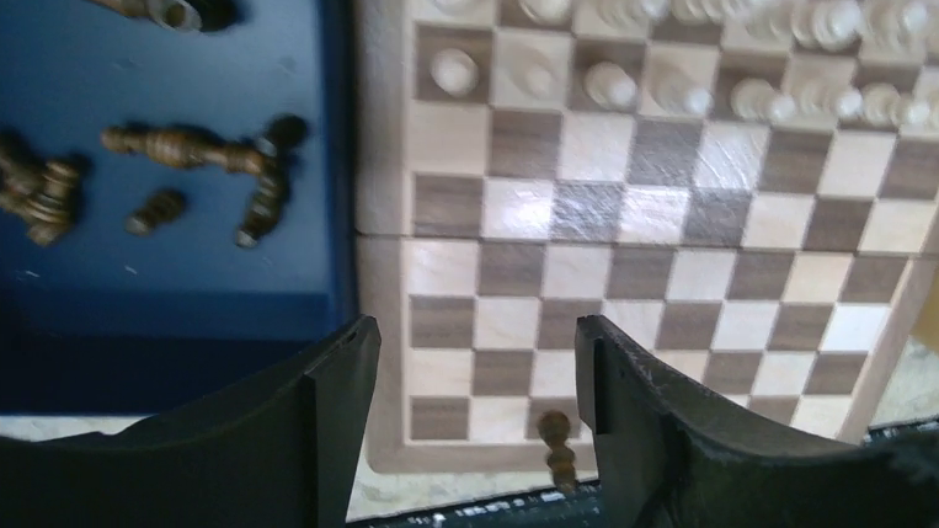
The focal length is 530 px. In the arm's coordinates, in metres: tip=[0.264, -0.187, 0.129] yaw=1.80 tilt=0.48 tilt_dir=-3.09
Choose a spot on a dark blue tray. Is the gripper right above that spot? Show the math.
Dark blue tray: pixel (132, 321)
Going straight down, the gripper lands at: (473, 223)
Error right in the picture ~ -0.170 m
Error up in the picture ~ -0.056 m
Picture right, in the arm's axes = (cos(yaw), sin(yaw)) = (cos(1.80), sin(1.80)) = (-0.227, 0.974)
Picture up, in the arm's axes = (-sin(yaw), cos(yaw)) = (-0.974, -0.227)
Move = error right * picture right + error up * picture up = -0.170 * (-0.227, 0.974) + (-0.056) * (-0.974, -0.227) = (0.093, -0.153) m
Target = tip + move = (0.264, -0.187) + (0.093, -0.153) = (0.357, -0.340) m
Length of the move = sqrt(0.093**2 + (-0.153)**2) = 0.179 m
Lined up (within 0.02 m)? 0.179 >= 0.02, so no
